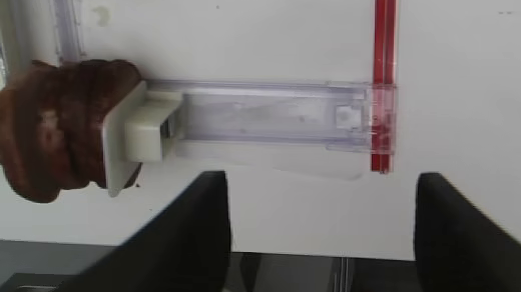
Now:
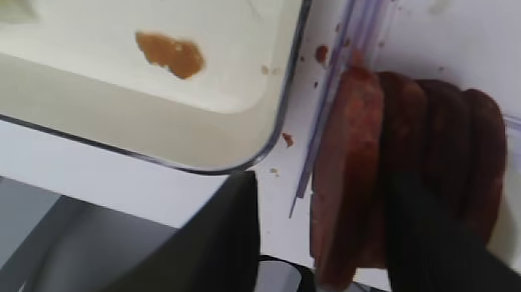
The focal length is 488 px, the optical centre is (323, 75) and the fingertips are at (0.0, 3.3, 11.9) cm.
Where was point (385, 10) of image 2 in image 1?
[76, 32]
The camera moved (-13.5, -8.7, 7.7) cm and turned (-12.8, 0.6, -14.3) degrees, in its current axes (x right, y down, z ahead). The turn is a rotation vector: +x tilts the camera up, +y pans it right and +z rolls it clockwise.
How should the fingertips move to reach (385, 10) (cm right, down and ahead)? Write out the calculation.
Match in image 1: (76, 32)
Lens distortion: small
Corrected for the turn = (76, 32) rotated by (12.8, -0.6, 14.3) degrees = (88, -147)
Shift in x = 88 − 385 = -297 px
Pixels from centre = 88 − 323 = -235 px
Depth = (focal length × move right − pixels from centre × move ahead) / shift = (488 × (-13.5) − (-235) × 7.7) / (-297) = (-6588 − (-1809.5)) / (-297) = -4778.5 / (-297) = 16.1 cm
Right of the camera = (x − centre x) × depth / focal length = (385 − 323) × 16.1 / 488 = 2.0 cm
Down from the camera = (y − centre y) × depth / focal length = (10 − 75) × 16.1 / 488 = -2.1 cm
Offset = (right, down, depth) − fingertips = (2.0, -2.1, 16.1) − (0.0, 3.3, 11.9) = (2.0, -5.4, 4.2) cm
If I closed now, would that point be between the fingertips? no
